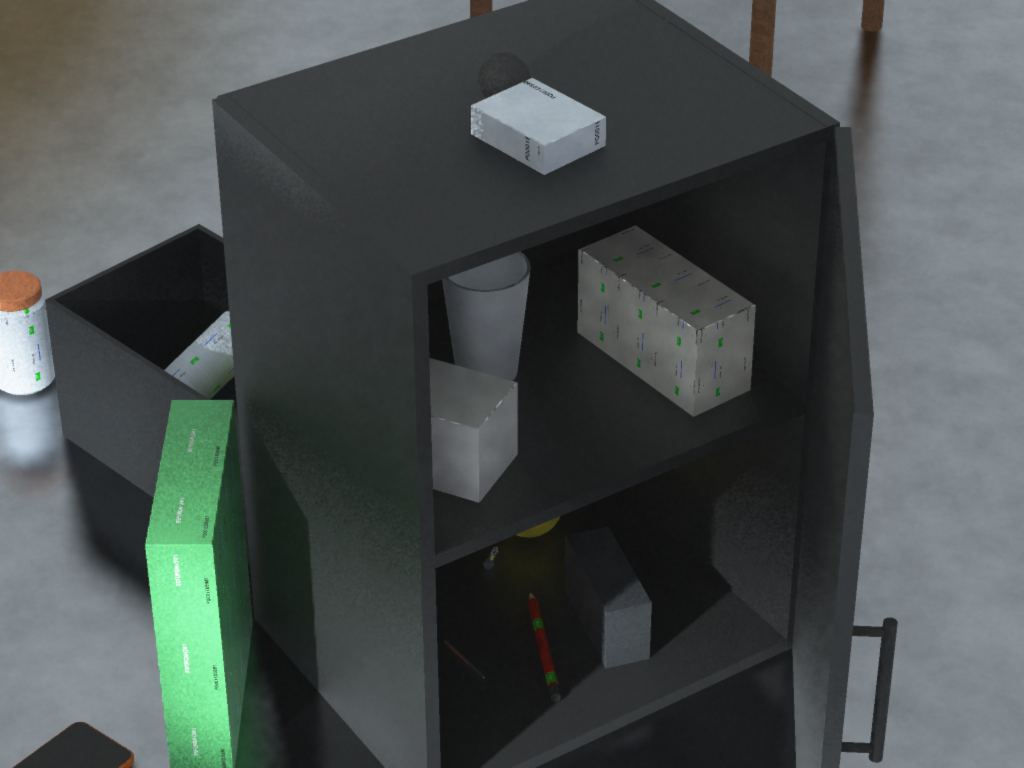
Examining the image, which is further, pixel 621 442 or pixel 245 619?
pixel 245 619

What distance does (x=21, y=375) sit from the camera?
2714 mm

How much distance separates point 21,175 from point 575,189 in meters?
1.283

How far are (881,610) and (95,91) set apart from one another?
134.1 cm

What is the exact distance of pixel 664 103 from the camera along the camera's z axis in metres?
2.106

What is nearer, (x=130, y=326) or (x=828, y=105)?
(x=130, y=326)

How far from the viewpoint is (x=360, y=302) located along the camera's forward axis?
1993 millimetres

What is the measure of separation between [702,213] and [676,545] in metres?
0.386

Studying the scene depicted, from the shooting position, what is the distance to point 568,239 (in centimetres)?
242.4

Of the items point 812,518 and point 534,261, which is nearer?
point 812,518

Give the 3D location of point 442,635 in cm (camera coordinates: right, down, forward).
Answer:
(-6.5, 23.5, 240.1)

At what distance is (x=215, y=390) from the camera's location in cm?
259.0

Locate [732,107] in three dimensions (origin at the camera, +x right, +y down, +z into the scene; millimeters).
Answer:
(180, -226, 2100)

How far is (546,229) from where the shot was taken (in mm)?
1954

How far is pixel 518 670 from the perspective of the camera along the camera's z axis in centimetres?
236.1

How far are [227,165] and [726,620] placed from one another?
0.661 meters

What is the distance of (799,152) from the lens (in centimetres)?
211.7
